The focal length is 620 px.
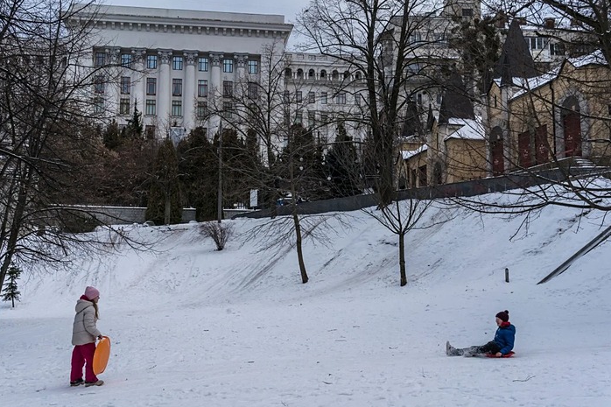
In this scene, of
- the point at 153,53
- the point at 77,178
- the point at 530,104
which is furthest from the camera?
the point at 153,53

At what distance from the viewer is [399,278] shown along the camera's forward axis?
2168 centimetres

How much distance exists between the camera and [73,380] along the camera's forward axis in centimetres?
938

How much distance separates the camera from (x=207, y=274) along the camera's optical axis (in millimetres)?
30382

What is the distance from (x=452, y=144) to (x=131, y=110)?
4867 centimetres

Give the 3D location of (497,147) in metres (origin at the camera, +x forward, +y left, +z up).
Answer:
(12.04, -3.74, 1.09)

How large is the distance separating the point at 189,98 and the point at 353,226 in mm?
54534

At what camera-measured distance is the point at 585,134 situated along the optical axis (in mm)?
11602

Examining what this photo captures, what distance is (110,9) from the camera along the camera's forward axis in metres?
76.4

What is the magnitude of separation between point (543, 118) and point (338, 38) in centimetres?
1839

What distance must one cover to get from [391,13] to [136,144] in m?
31.0

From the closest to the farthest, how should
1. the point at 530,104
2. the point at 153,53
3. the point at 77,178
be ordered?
the point at 530,104, the point at 77,178, the point at 153,53

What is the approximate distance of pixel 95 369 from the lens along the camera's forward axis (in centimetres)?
926

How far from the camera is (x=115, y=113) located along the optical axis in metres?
15.8

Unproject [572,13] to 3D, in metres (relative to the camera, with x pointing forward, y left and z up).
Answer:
(10.46, -4.51, 3.22)

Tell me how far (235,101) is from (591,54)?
22.7 metres

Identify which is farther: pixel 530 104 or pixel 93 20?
pixel 93 20

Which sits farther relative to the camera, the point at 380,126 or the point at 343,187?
the point at 343,187

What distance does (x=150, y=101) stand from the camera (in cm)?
7875

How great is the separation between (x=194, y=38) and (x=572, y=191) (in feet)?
245

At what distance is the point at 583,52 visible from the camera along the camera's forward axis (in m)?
11.1

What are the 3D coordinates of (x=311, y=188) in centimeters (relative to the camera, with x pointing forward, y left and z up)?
(2942, -27, 71)

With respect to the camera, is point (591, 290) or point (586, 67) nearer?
point (586, 67)
